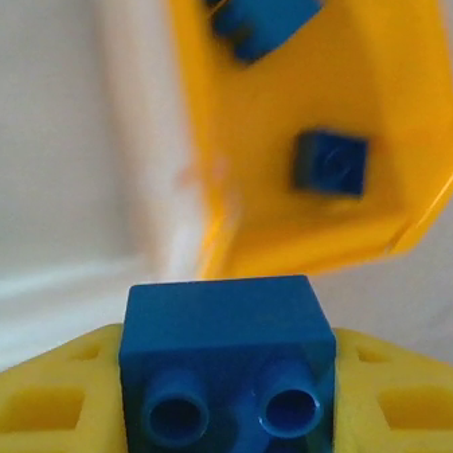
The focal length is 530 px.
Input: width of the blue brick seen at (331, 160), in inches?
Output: ~1.4 in
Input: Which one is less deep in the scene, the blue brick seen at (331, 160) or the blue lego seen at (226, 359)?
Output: The blue lego
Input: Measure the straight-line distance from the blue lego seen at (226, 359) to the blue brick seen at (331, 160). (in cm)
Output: ~19.2 cm
